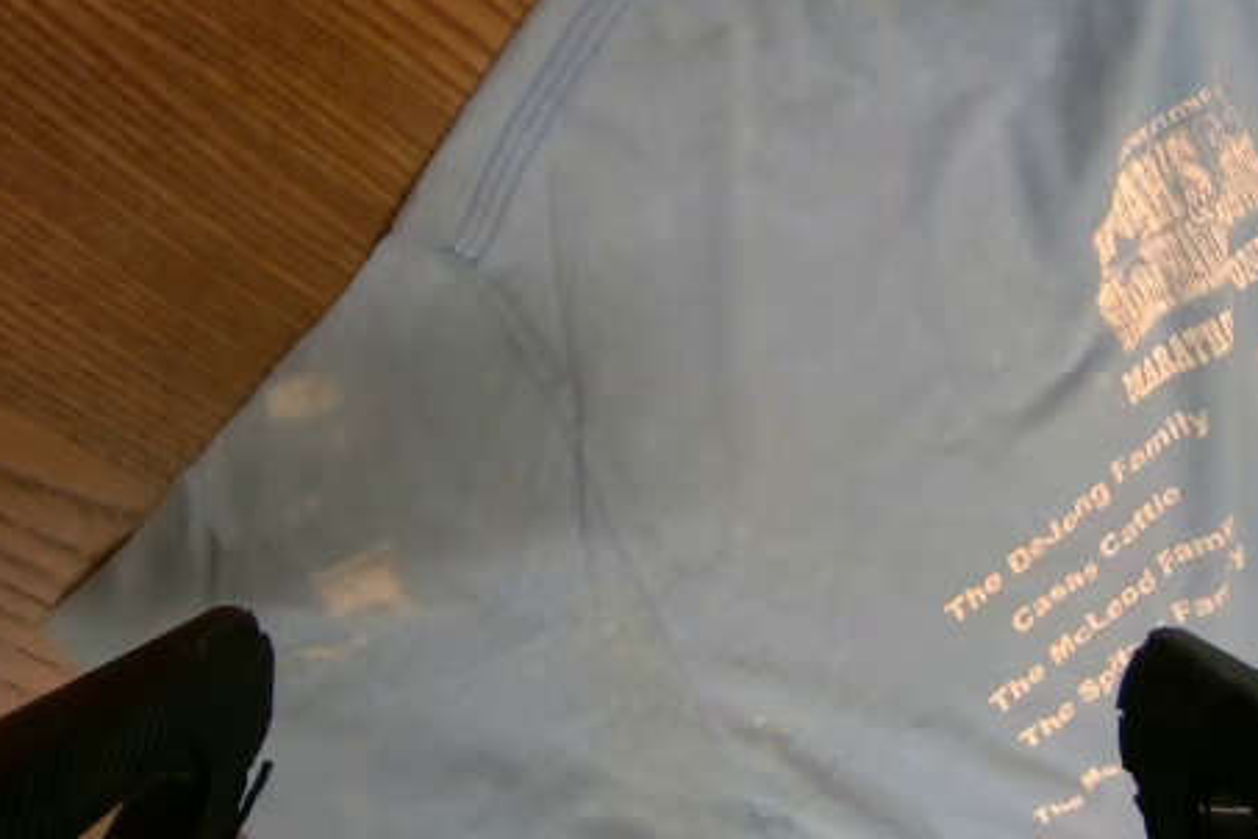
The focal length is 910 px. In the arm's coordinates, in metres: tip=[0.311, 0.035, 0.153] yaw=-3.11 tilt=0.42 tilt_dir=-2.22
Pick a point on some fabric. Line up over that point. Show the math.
Fabric: pixel (956, 320)
Going straight down, the gripper lands at: (543, 389)
Offset right in the picture ≈ 0.124 m
Offset up in the picture ≈ 0.016 m
Picture right, in the arm's axes = (cos(yaw), sin(yaw)) = (cos(-3.11), sin(-3.11)) = (-1.000, -0.032)
Picture up, in the arm's axes = (-sin(yaw), cos(yaw)) = (0.032, -1.000)
Move = offset right · picture right + offset up · picture up = 0.124 · (-1.000, -0.032) + 0.016 · (0.032, -1.000) = (-0.123, -0.020) m
Goal = tip + move = (0.311, 0.035) + (-0.123, -0.020) = (0.188, 0.015) m
Distance to move = √((-0.123)² + (-0.020)²) = 0.125 m
Already lined up (within 0.02 m)? 0.125 ≥ 0.02, so no
